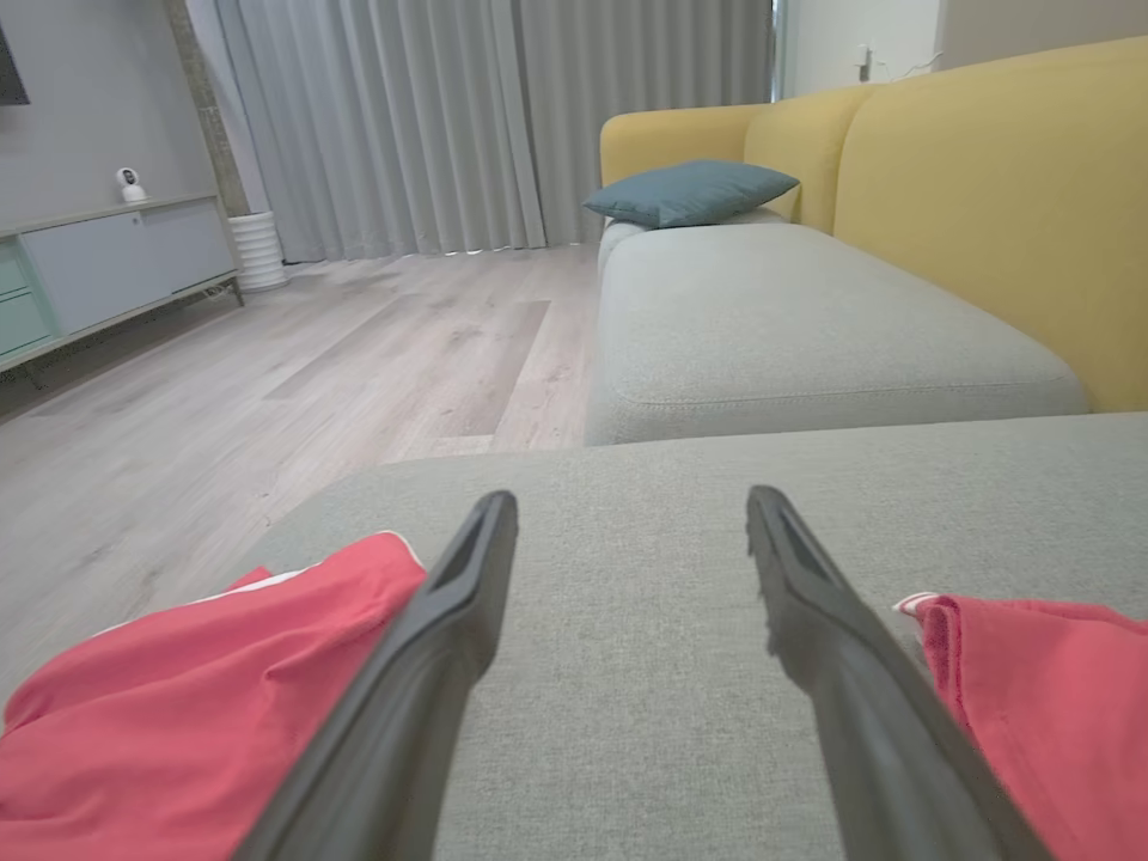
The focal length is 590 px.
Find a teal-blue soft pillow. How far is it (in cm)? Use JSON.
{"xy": [700, 193], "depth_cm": 160.1}
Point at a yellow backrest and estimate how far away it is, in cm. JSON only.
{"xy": [1130, 187], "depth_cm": 60.5}
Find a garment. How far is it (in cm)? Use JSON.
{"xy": [163, 721], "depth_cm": 20.1}
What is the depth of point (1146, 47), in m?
0.614
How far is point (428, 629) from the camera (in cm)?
7.2
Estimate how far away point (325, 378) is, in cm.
173.0
